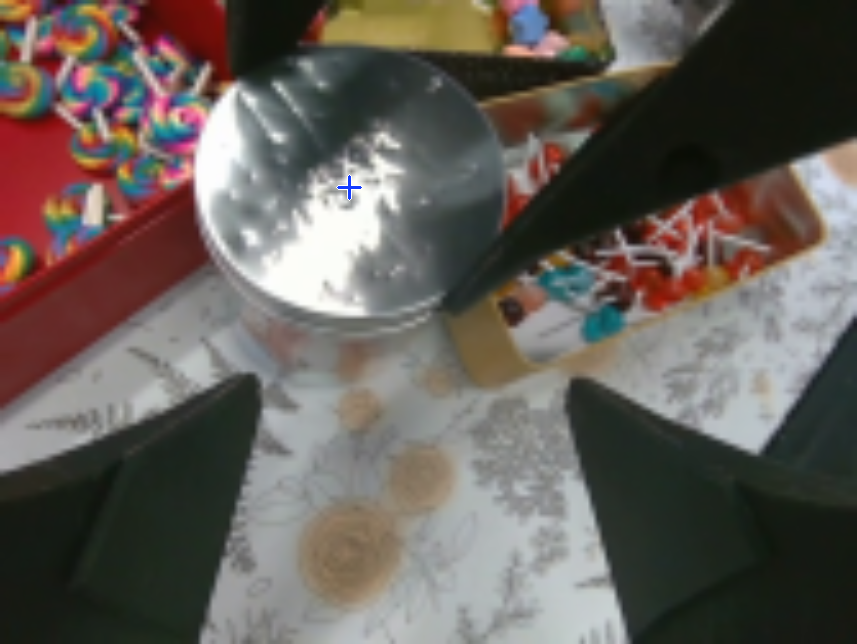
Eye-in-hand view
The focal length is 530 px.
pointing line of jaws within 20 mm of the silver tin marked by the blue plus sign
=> no
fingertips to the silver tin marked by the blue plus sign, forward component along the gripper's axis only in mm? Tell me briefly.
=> Around 35 mm forward.
